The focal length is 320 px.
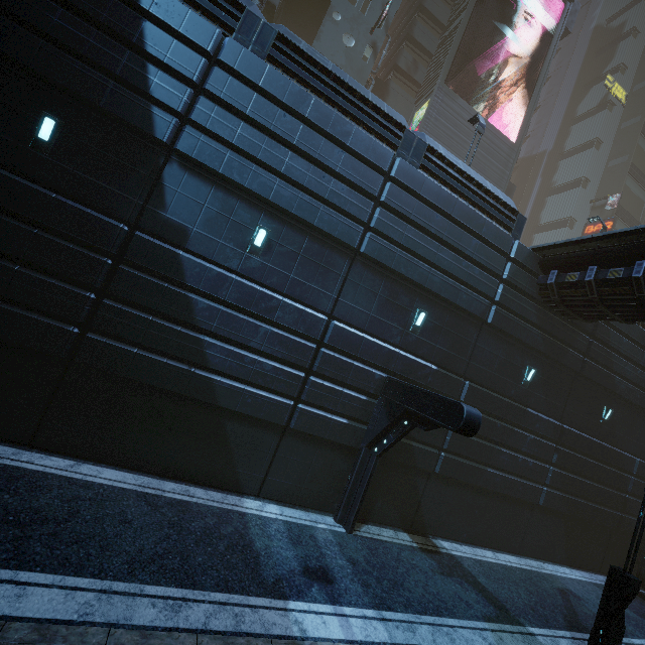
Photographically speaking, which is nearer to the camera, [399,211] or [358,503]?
[358,503]

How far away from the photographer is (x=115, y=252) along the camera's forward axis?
8.17 metres

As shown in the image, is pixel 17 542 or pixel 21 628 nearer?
pixel 21 628

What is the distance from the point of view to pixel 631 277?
10312mm

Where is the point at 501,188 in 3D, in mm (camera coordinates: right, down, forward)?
(14951, -11160, 26953)

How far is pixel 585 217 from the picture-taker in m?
43.3

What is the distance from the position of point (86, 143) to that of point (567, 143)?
6177 cm

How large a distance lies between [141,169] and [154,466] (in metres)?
7.94

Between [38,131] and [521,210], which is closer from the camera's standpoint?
[38,131]

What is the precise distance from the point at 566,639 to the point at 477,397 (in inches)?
272

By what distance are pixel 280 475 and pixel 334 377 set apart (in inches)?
136

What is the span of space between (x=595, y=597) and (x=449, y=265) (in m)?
14.3

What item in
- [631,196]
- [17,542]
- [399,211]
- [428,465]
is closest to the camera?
[17,542]

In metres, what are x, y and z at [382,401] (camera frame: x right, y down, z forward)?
(1.96, 2.58, 10.53)

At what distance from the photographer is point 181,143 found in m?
8.55

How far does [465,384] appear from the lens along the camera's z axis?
483 inches

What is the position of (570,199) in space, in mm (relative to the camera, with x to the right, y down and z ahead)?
(33436, -16616, 43406)

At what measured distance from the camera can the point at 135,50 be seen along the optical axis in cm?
823

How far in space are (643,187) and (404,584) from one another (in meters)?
58.8

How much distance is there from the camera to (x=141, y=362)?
27.6 feet

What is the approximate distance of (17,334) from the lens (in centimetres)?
752

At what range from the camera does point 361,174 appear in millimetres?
10367

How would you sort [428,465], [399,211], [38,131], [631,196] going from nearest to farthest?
[38,131] < [399,211] < [428,465] < [631,196]
